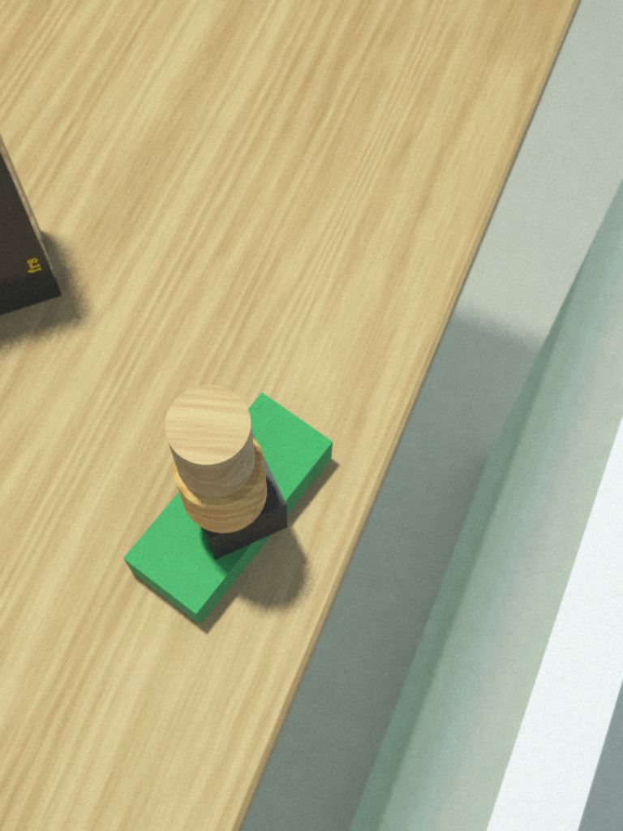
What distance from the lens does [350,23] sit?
53.3 cm

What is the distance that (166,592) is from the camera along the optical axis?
0.408 metres

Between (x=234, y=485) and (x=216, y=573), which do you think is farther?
(x=216, y=573)

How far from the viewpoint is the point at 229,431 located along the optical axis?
0.328 meters

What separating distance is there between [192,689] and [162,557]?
0.171 ft

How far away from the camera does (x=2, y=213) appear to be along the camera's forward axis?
0.406 metres

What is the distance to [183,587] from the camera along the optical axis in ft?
1.328

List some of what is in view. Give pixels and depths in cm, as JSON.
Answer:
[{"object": "cylinder", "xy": [211, 440], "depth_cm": 32.7}]

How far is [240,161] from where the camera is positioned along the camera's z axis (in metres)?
0.502

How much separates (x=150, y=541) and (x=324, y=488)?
7.6 cm

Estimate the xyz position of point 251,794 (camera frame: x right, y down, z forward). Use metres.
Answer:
(-0.022, 0.141, 0.398)

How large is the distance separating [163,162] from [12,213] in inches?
4.34

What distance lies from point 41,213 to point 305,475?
181 mm

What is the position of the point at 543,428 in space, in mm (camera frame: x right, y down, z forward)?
(124, 7, 571)

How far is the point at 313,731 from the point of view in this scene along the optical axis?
1.128m

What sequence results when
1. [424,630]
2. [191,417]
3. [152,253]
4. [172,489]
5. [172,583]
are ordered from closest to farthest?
[191,417] < [172,583] < [172,489] < [152,253] < [424,630]

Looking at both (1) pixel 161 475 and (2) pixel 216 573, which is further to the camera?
(1) pixel 161 475

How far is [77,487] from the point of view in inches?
17.34
